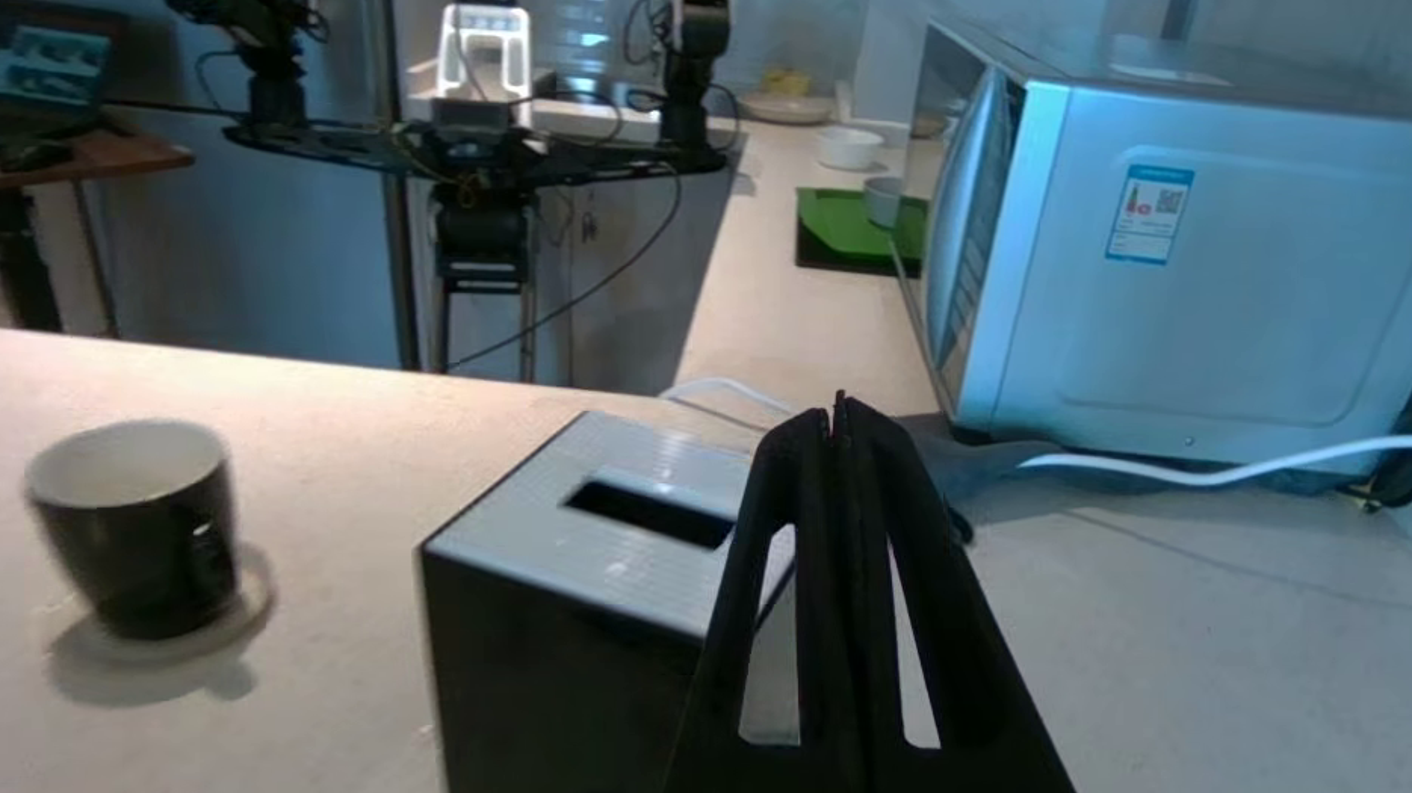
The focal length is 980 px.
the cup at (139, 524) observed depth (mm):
467
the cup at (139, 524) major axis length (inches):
4.8
